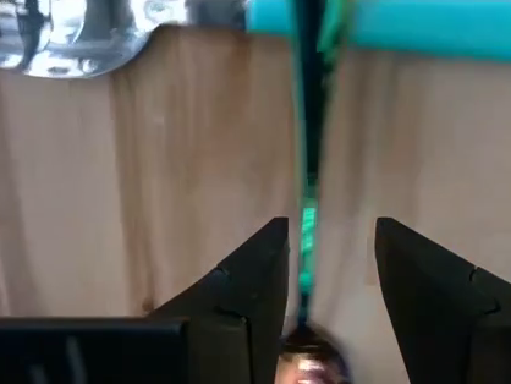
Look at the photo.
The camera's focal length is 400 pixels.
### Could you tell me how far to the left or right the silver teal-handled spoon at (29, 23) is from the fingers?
3.4 inches to the left.

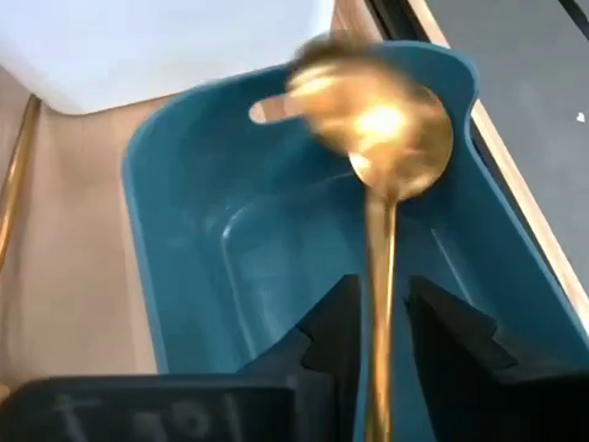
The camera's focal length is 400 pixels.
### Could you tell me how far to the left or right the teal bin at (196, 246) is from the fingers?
3.1 inches to the left.

